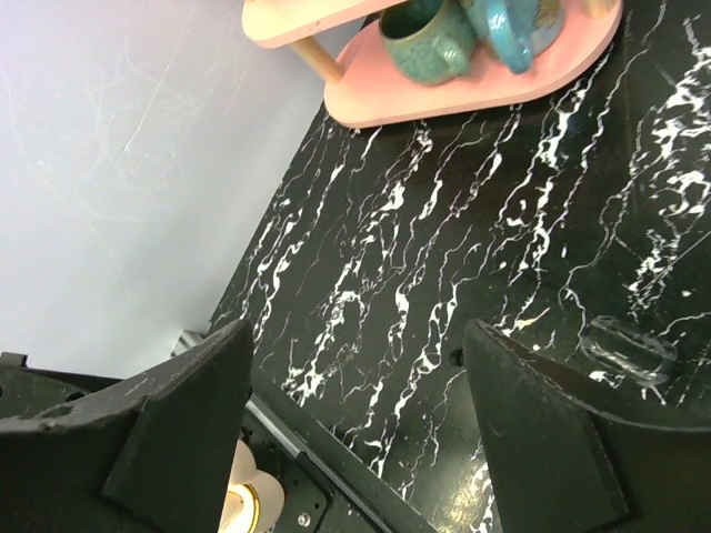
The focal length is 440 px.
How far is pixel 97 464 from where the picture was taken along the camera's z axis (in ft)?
0.206

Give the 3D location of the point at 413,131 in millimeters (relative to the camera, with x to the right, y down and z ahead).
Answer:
(71, -185, 576)

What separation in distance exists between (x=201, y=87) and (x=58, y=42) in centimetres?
17.2

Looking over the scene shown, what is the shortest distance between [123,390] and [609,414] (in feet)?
0.292

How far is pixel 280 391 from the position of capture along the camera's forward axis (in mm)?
577

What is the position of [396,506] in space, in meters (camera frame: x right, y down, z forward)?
(0.037, 0.239, 0.439)

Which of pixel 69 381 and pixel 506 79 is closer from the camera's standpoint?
pixel 69 381

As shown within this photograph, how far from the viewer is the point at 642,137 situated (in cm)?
40.5

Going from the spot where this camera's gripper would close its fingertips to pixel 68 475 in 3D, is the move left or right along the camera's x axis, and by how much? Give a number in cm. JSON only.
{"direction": "left", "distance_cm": 3.7}

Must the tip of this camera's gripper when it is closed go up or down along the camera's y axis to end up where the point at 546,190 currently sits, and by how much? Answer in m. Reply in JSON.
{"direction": "up", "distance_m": 0.102}

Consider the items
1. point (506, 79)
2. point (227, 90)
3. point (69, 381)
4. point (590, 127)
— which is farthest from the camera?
point (227, 90)

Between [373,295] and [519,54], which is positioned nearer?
[519,54]

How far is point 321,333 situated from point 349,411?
0.355 feet

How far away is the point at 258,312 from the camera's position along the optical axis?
649 millimetres

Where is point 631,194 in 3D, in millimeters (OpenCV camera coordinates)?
(249, -70, 395)

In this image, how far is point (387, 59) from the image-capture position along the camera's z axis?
1.980 feet

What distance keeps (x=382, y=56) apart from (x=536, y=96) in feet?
0.804

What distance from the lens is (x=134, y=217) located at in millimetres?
621

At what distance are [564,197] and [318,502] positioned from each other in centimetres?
41.8

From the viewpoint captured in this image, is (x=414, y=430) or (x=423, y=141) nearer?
(x=414, y=430)

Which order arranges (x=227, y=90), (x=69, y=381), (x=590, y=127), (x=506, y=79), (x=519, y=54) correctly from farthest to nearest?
(x=227, y=90) > (x=506, y=79) > (x=590, y=127) > (x=519, y=54) > (x=69, y=381)

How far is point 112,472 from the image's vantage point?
6.6cm

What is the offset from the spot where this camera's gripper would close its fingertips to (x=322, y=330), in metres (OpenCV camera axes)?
(-0.046, 0.057, 0.414)

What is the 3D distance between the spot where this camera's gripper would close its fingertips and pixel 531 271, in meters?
0.328

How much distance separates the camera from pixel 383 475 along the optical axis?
45.4 cm

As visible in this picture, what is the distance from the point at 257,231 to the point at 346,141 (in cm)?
20.4

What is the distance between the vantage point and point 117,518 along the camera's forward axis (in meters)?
0.070
